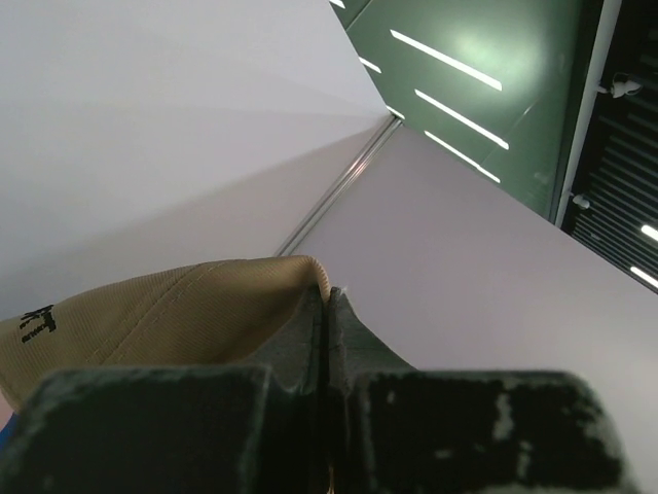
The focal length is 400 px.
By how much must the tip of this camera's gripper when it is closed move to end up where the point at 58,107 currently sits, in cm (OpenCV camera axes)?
(-36.5, -20.6, 38.1)

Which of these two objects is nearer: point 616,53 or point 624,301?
point 624,301

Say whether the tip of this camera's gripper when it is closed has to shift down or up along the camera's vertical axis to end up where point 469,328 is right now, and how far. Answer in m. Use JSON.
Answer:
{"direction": "down", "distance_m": 0.154}

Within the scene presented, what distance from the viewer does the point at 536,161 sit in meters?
2.359

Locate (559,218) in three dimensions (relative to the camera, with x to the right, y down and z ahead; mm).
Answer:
(1847, -236, 3222)

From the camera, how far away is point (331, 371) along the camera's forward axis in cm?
7.8

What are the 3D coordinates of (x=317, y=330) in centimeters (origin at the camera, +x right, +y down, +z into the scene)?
(-0.4, 2.1, 10.0)

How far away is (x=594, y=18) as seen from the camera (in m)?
1.435

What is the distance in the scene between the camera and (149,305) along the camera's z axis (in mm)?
139

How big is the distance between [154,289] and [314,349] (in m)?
0.079

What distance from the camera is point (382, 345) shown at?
0.091m

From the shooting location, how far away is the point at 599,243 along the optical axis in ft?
10.930

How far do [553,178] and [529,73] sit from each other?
1387mm

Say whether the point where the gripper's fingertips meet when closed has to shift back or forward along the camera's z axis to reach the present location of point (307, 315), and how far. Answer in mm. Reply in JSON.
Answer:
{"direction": "back", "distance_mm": 38}

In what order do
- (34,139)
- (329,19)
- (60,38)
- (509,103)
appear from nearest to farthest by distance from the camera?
(60,38), (34,139), (329,19), (509,103)

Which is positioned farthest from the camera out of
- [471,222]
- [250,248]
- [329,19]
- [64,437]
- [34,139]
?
[250,248]

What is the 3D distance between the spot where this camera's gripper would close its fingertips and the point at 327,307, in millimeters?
28

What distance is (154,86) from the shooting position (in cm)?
59.5

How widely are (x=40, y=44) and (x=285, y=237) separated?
669 mm

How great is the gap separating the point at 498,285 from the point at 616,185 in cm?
224.3

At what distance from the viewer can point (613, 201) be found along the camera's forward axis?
2.664m

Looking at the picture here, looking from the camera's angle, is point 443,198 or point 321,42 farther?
point 443,198

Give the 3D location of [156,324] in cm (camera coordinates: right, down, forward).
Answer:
(-6.1, 2.7, 13.8)

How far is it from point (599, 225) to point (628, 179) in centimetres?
80.9

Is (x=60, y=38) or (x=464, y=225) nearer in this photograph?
(x=60, y=38)

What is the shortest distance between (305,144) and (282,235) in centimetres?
26.3

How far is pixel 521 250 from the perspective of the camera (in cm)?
83.9
